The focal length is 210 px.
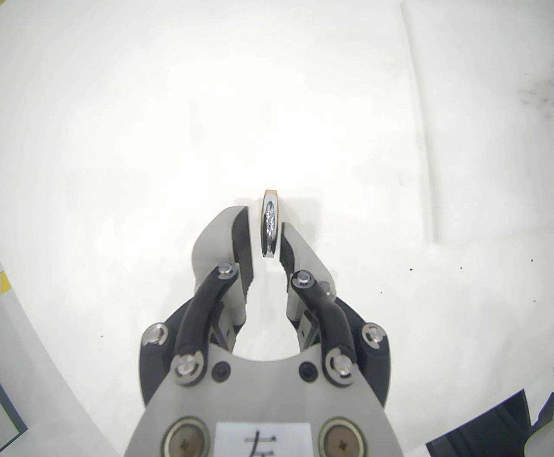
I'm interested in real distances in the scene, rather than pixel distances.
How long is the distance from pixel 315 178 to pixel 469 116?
0.446ft

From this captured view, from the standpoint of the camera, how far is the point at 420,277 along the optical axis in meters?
0.172

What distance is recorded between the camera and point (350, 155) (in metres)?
0.165

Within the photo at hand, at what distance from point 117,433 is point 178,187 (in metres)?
0.278

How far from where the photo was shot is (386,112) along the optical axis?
160 mm

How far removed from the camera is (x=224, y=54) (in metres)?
0.163

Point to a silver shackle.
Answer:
(271, 225)

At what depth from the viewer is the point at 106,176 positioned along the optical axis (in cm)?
17.8

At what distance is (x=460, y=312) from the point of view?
174mm

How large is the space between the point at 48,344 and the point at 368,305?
0.323m

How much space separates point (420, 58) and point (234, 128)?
0.527ft

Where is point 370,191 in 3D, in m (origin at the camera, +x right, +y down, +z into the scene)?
(0.082, -0.031, 0.167)

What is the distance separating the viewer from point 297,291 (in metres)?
0.092

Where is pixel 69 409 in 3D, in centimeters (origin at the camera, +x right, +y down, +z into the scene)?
(-22.4, 20.1, 20.4)

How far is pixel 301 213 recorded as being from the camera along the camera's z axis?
0.564 ft

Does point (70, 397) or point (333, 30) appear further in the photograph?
point (70, 397)

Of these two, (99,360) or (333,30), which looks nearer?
(333,30)
